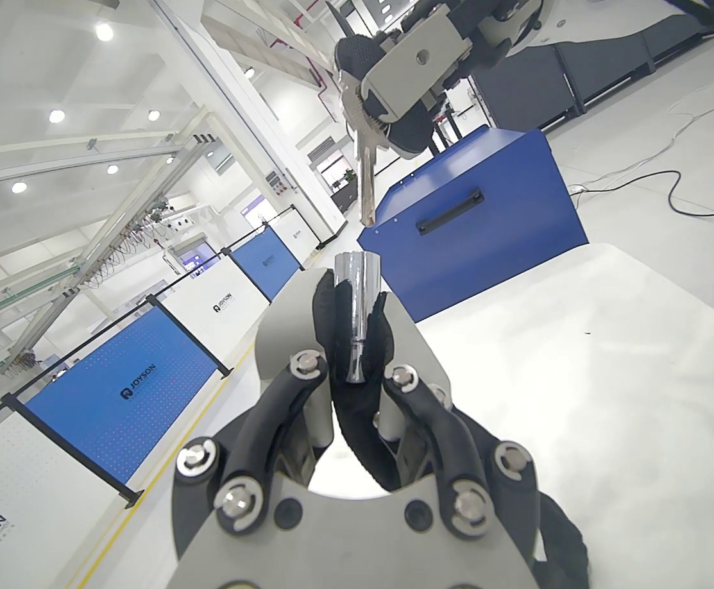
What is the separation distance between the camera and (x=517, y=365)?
414mm

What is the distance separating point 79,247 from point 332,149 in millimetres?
5885

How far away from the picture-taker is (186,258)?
678.8cm

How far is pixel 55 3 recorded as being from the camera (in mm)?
3182

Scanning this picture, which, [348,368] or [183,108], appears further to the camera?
[183,108]

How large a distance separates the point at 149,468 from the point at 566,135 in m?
4.954

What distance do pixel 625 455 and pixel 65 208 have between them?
305.65 inches

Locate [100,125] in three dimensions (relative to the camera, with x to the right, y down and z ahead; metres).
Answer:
(-4.364, -2.880, 4.948)

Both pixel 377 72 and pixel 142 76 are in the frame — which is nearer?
pixel 377 72

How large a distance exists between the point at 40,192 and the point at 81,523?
5.278 m

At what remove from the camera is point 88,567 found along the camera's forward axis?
5.975ft

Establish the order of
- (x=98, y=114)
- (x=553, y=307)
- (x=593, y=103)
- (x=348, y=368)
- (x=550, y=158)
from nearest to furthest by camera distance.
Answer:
(x=348, y=368) → (x=553, y=307) → (x=550, y=158) → (x=593, y=103) → (x=98, y=114)

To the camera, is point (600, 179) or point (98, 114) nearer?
point (600, 179)

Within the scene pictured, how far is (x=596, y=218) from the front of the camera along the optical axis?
1.639 meters

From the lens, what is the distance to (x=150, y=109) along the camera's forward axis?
5.443m

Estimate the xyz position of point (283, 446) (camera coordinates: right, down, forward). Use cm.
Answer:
(-1.8, 3.7, 7.3)

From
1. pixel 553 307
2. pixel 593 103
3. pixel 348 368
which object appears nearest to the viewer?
pixel 348 368

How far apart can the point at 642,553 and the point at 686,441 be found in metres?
0.102

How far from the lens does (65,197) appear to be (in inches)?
204.37

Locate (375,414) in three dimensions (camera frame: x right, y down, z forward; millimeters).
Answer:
(7, 44, 111)

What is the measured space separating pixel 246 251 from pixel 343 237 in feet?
7.241

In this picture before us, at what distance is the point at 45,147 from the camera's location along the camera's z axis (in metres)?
4.059

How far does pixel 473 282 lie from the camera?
670mm
